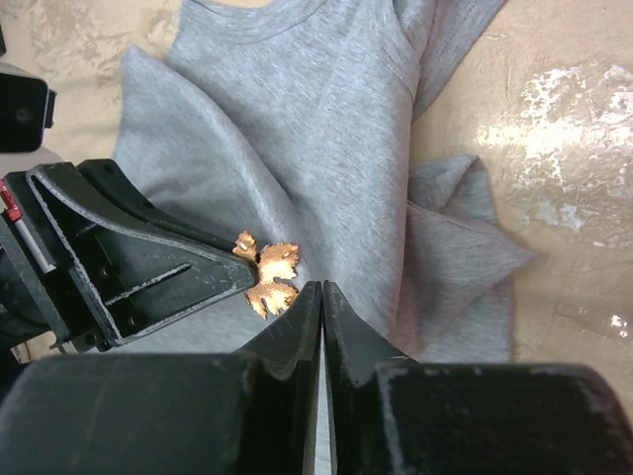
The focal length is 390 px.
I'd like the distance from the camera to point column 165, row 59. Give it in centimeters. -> 28.3
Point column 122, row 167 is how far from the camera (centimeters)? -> 32.0
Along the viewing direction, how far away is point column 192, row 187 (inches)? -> 11.1
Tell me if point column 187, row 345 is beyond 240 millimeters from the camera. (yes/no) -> Yes
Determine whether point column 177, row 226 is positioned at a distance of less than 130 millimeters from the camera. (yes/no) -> No
